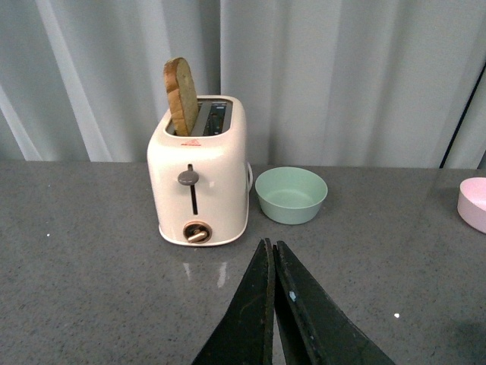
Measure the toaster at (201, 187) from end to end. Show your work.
Actual size ≈ 17.0 cm
Opposite edges: (194, 124), (209, 245)
Apparent size = √((209 − 194)² + (245 − 124)²) = 122 px
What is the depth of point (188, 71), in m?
0.462
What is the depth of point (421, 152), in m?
0.630
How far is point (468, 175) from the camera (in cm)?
63.4
